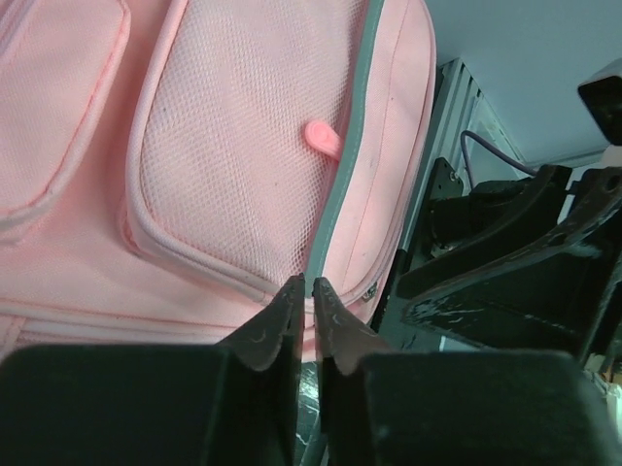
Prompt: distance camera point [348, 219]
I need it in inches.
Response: 8.2 in.

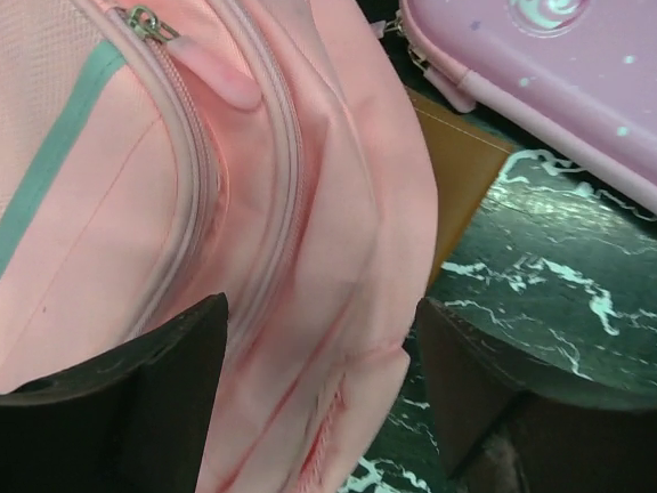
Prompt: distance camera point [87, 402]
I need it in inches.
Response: 2.4 in.

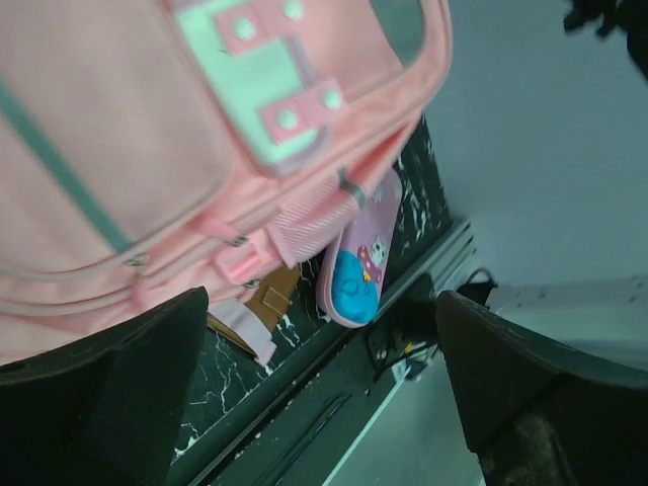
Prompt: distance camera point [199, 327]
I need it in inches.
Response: 5.5 in.

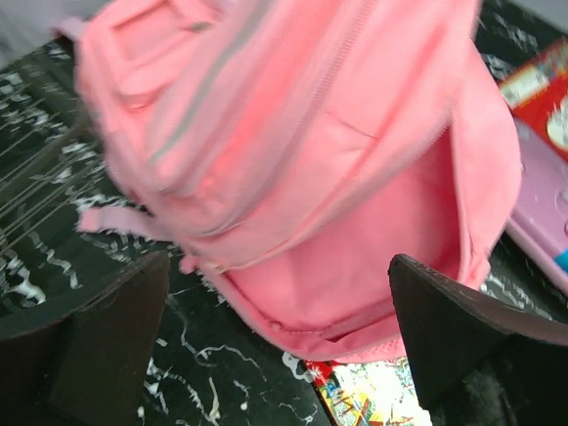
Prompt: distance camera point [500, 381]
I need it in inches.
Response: 2.9 in.

